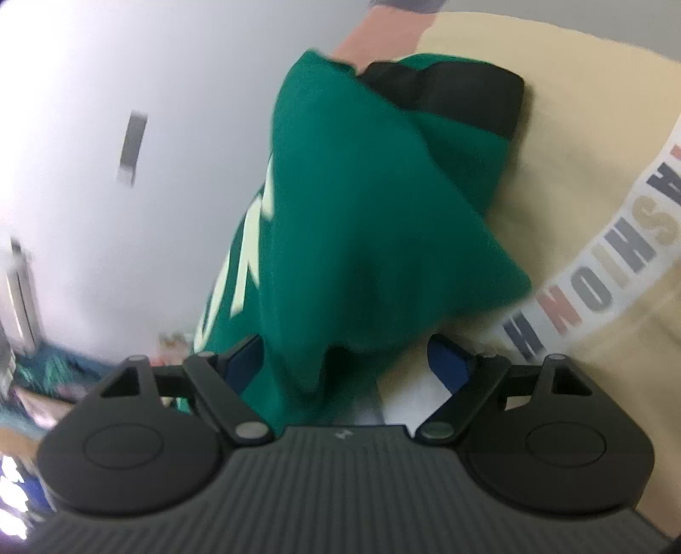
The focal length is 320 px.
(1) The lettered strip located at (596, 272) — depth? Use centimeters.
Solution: approximately 9.1 centimeters
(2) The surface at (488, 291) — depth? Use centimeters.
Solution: approximately 11.0 centimeters
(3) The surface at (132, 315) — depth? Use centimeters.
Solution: approximately 156.9 centimeters
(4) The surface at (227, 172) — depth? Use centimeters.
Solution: approximately 132.8 centimeters
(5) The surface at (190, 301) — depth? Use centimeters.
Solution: approximately 164.9 centimeters
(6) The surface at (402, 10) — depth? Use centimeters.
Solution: approximately 21.3 centimeters
